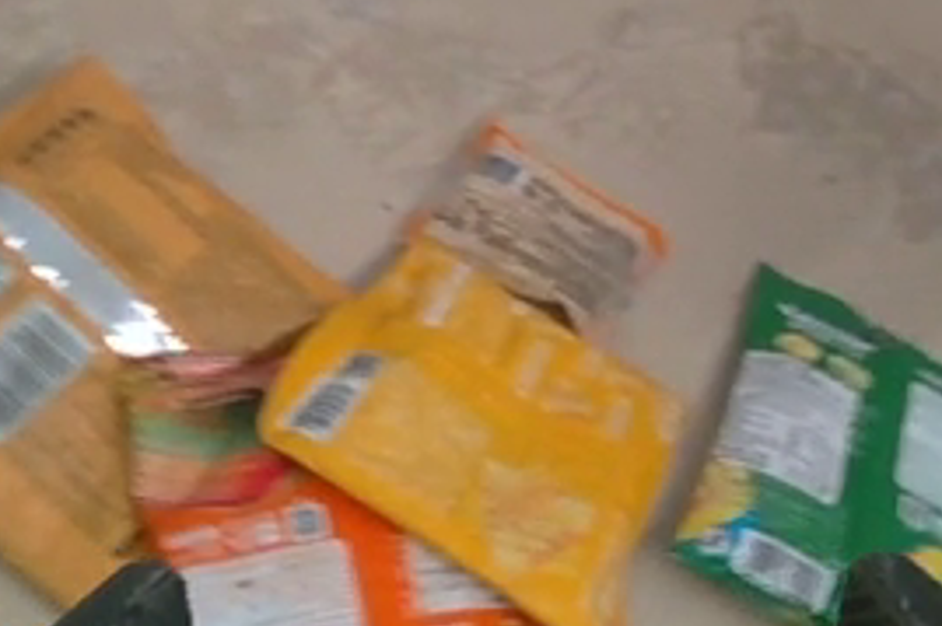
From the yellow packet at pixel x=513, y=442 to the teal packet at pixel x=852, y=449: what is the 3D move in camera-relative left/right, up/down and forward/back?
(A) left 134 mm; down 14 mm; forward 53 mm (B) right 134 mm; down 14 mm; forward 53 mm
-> B
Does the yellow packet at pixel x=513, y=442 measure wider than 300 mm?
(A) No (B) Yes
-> A
